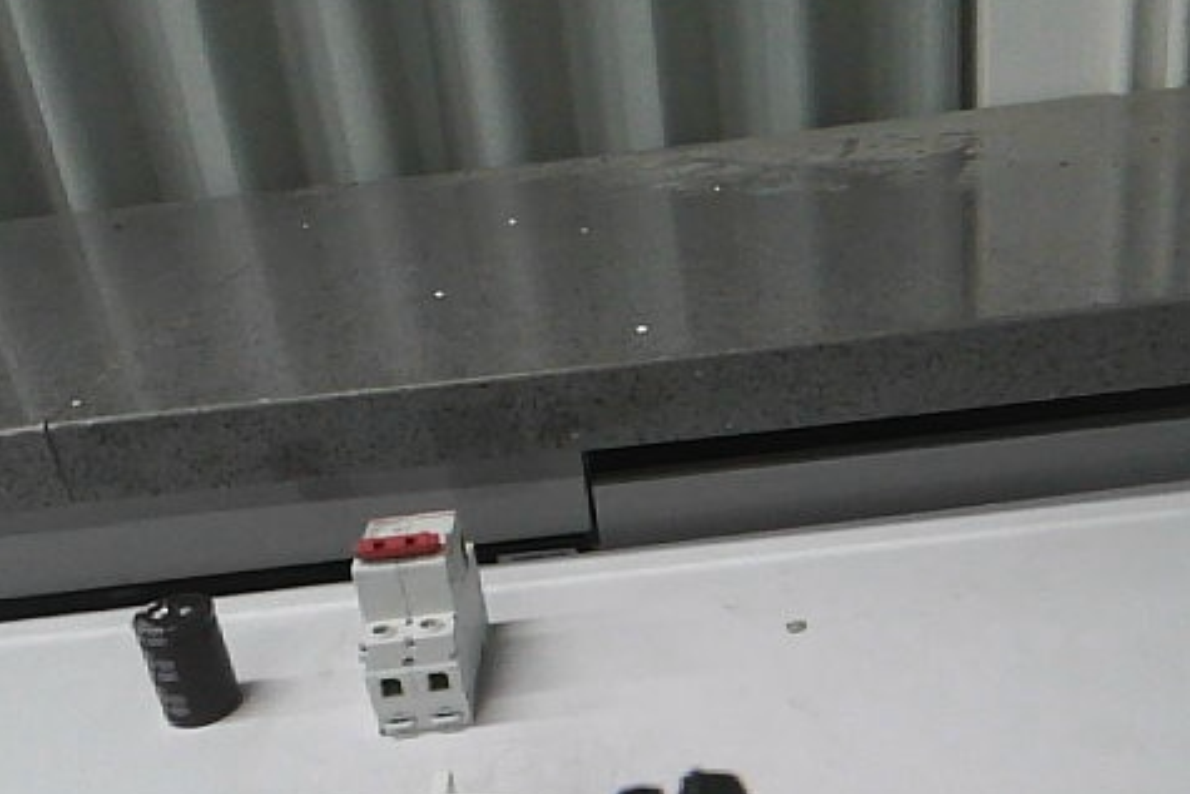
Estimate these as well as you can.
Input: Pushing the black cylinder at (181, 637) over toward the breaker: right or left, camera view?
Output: right
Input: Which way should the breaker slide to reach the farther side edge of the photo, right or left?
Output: right
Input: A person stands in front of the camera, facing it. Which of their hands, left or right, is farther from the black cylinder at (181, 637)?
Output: left
